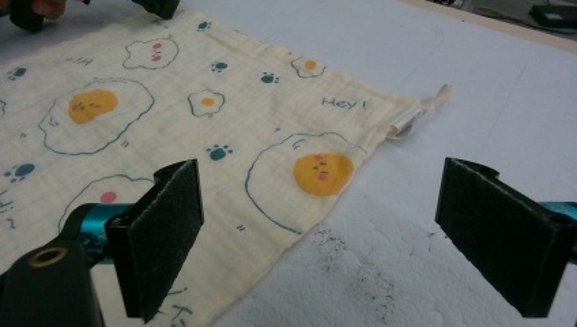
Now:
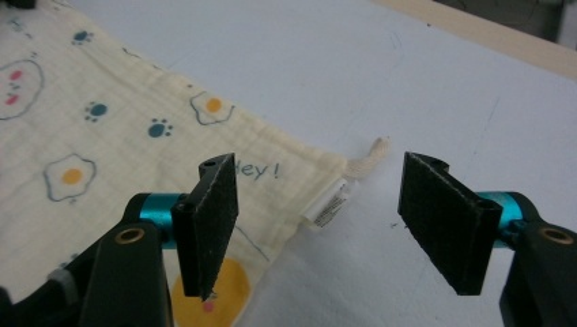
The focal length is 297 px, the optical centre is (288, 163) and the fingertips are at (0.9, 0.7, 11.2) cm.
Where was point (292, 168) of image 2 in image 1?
[377, 103]
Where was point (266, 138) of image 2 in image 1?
[353, 86]
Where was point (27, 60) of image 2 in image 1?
[166, 38]
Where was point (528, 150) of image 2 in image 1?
[551, 99]
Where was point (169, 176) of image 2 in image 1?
[281, 105]
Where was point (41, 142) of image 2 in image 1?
[182, 82]
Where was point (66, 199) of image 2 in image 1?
[205, 115]
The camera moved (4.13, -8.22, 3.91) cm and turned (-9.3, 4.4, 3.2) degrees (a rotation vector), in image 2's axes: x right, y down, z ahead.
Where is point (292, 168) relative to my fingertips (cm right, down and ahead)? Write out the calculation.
Same point in image 1: (377, 103)
Lens distortion: small
Without the rotation = (377, 103) rotated by (9.3, -4.4, -3.2) degrees = (351, 48)
Shift in y = 48 - 168 = -120 px
Pixels from centre = 48 - 163 = -115 px
Depth = (focal length * move down - pixels from centre * move ahead) / shift = (297 * (-8.22) - (-115) * 3.91) / (-120) = (-2441.34 - (-449.65)) / (-120) = -1991.69 / (-120) = 16.6 cm
Right of the camera = (x - centre x) * depth / focal length = (292 - 288) * 16.6 / 297 = 0.2 cm
Down from the camera = (y - centre y) * depth / focal length = (168 - 163) * 16.6 / 297 = 0.3 cm
Offset = (right, down, depth) - fingertips = (0.2, 0.3, 16.6) - (0.9, 0.7, 11.2) = (-0.7, -0.4, 5.4) cm
Would the fingertips close on that exact spot? no
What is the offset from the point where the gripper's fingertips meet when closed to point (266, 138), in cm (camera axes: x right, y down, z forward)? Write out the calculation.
Same point in image 1: (353, 86)
Lens distortion: small
Without the rotation = (353, 86) rotated by (9.3, -4.4, -3.2) degrees = (327, 30)
Shift in y = 30 - 138 = -108 px
Pixels from centre = 30 - 163 = -133 px
Depth = (focal length * move down - pixels from centre * move ahead) / shift = (297 * (-8.22) - (-133) * 3.91) / (-108) = (-2441.34 - (-520.03)) / (-108) = -1921.31 / (-108) = 17.8 cm
Right of the camera = (x - centre x) * depth / focal length = (266 - 288) * 17.8 / 297 = -1.3 cm
Down from the camera = (y - centre y) * depth / focal length = (138 - 163) * 17.8 / 297 = -1.5 cm
Offset = (right, down, depth) - fingertips = (-1.3, -1.5, 17.8) - (0.9, 0.7, 11.2) = (-2.2, -2.2, 6.6) cm
Would the fingertips close on that exact spot? no
